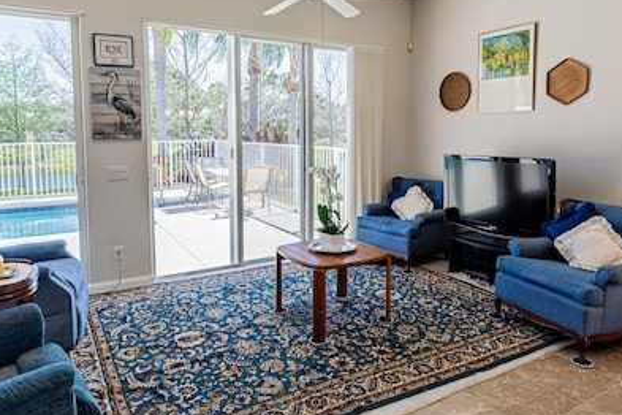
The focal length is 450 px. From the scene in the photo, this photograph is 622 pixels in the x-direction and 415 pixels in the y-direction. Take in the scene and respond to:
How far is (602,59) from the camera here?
3510 millimetres

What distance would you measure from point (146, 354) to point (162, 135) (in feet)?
6.63

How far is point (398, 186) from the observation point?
5152 millimetres

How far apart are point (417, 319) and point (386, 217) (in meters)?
1.62

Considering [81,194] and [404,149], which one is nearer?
[81,194]

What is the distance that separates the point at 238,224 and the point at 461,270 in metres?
2.15

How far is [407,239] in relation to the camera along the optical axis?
430 centimetres

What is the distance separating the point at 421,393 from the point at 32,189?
3.21 metres

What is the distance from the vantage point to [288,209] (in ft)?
16.3

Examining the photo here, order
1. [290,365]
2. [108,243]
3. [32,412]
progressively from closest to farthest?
[32,412], [290,365], [108,243]

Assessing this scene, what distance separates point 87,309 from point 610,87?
4.26 m

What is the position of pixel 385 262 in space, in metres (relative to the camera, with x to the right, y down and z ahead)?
(0.52, 0.37, 3.25)

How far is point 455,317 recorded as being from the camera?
3355 millimetres

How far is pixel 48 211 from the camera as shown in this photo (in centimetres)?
369

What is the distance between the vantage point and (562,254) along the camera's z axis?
10.8ft

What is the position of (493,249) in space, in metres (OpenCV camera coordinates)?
(1.56, 0.35, 3.97)

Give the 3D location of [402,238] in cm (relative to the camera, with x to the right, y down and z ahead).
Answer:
(86, 28, 434)

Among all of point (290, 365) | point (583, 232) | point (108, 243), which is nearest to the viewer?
point (290, 365)

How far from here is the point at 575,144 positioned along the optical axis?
3.78 meters

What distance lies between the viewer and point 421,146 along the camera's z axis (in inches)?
208

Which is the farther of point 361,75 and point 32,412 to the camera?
point 361,75

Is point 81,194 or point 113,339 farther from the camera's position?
point 81,194

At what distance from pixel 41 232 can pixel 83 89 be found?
1.21m
